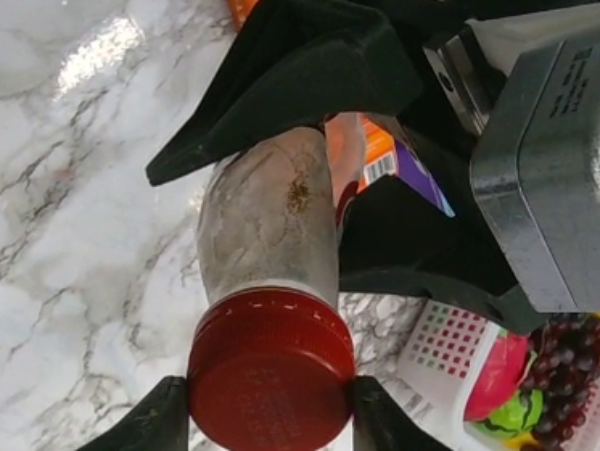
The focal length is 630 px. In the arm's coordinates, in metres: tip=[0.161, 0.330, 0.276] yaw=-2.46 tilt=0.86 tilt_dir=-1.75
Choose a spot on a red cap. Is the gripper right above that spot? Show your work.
Red cap: at (269, 374)
Going straight down, the gripper lands at: (271, 392)
Gap right in the image: about -0.005 m
Gap up in the image: about 0.009 m
Image right, in the arm's axes = (cos(yaw), sin(yaw)) = (cos(-2.46), sin(-2.46)) = (-0.777, -0.630)
Image up, in the arm's axes = (-sin(yaw), cos(yaw)) = (0.630, -0.777)
Move = gap right * image right + gap up * image up = -0.005 * (-0.777, -0.630) + 0.009 * (0.630, -0.777) = (0.010, -0.004) m
Target = tip + move = (0.161, 0.330) + (0.010, -0.004) = (0.171, 0.326) m
Distance to move = sqrt(0.010^2 + (-0.004)^2) = 0.011 m
Lined up (within 0.02 m)? 0.011 < 0.02, so yes
